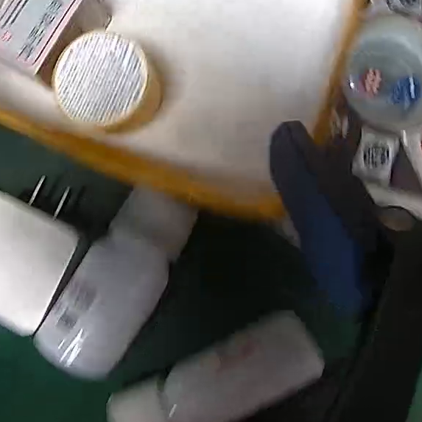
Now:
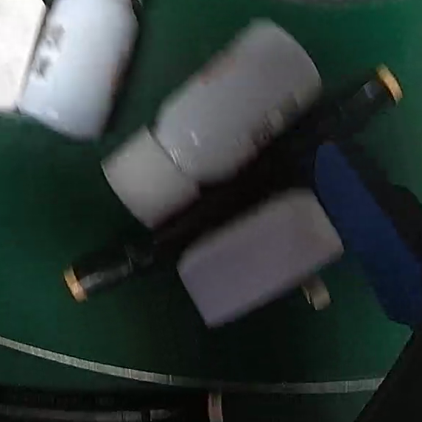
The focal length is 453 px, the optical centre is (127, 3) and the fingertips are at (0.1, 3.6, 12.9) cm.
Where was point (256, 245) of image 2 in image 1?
out of view
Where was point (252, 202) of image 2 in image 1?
out of view
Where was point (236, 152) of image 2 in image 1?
[229, 417]
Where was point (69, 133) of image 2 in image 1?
[79, 374]
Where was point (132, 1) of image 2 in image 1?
[169, 264]
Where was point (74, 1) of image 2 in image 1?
[110, 262]
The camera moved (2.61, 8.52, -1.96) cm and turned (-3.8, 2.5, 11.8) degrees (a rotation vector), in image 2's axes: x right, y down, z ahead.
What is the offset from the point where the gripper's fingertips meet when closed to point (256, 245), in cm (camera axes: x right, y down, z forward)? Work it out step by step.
Match in image 1: out of view, so can't triangulate
Depth by eye ≈ 11.7 cm
Right of the camera ≈ 3.9 cm
Down from the camera ≈ 7.2 cm
Offset = (right, down, depth) − fingertips = (3.9, 7.2, 11.7) − (0.1, 3.6, 12.9) = (3.8, 3.6, -1.2) cm
Would the fingertips close on that exact spot? no
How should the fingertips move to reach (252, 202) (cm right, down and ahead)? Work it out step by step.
Match in image 1: out of view, so can't triangulate
Depth by eye ≈ 14.5 cm
Right of the camera ≈ 4.5 cm
Down from the camera ≈ 7.1 cm
Offset = (right, down, depth) − fingertips = (4.5, 7.1, 14.5) − (0.1, 3.6, 12.9) = (4.4, 3.5, 1.6) cm
Would the fingertips close on that exact spot? no
